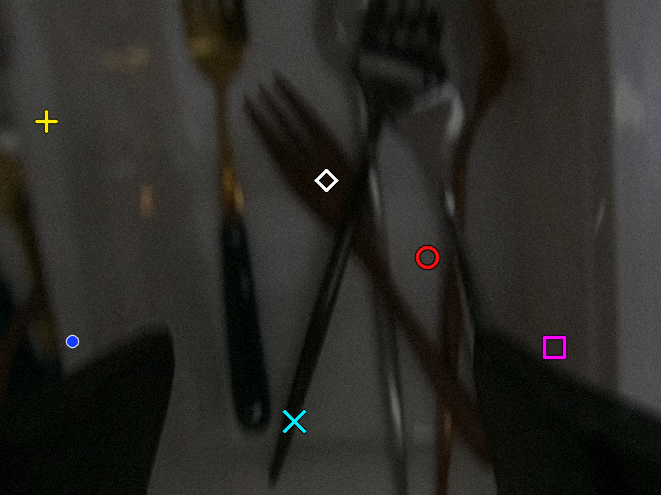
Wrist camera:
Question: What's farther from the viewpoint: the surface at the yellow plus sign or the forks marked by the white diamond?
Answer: the forks marked by the white diamond

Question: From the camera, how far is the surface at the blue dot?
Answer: 15.9 centimeters

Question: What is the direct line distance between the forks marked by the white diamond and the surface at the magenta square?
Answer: 10.0 centimeters

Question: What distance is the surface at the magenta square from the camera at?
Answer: 20.4 centimeters

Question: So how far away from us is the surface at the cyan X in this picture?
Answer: 24.6 centimeters

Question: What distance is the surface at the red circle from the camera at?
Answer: 23.6 centimeters

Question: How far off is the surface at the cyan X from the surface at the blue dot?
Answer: 11.1 centimeters

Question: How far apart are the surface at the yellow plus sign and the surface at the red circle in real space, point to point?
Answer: 13.9 centimeters

